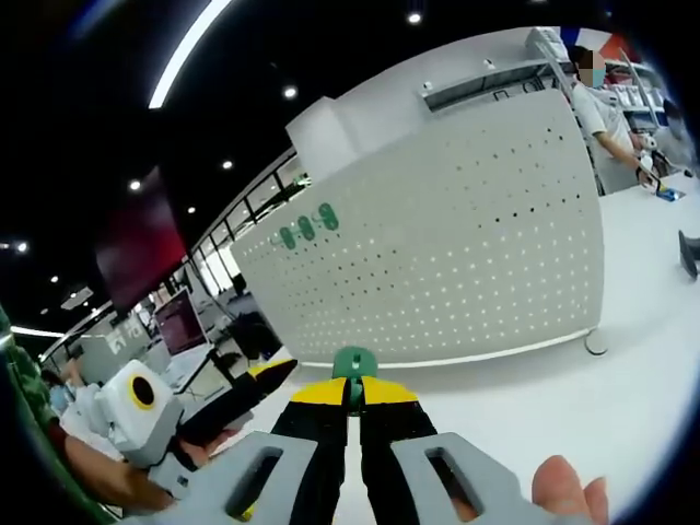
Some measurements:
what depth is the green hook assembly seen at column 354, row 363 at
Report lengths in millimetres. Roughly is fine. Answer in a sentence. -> Judging by eye, the green hook assembly seen at column 354, row 363 is 121 mm from the camera.
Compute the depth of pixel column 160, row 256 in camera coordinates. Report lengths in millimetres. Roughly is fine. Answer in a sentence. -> Judging by eye, pixel column 160, row 256 is 568 mm from the camera.
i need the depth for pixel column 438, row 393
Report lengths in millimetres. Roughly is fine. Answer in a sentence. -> The estimated depth of pixel column 438, row 393 from the camera is 323 mm.
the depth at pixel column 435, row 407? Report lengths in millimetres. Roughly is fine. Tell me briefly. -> The depth at pixel column 435, row 407 is 297 mm.
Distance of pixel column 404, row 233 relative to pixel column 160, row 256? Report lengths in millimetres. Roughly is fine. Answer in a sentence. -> The straight-line distance between pixel column 160, row 256 and pixel column 404, row 233 is 755 mm.
